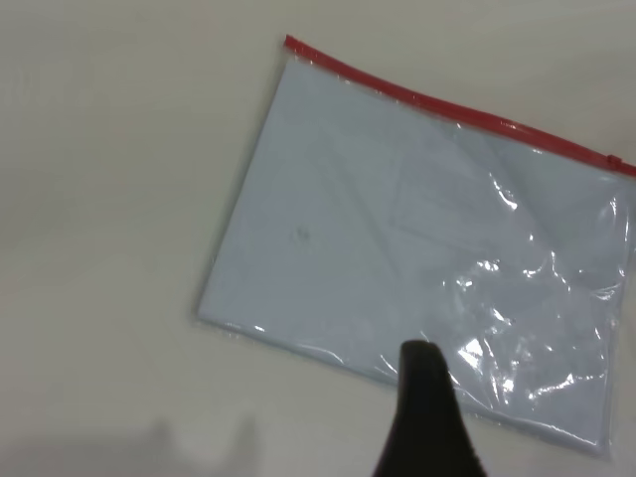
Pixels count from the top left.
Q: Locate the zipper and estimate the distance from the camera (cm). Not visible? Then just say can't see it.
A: (x=447, y=104), 45.3 centimeters
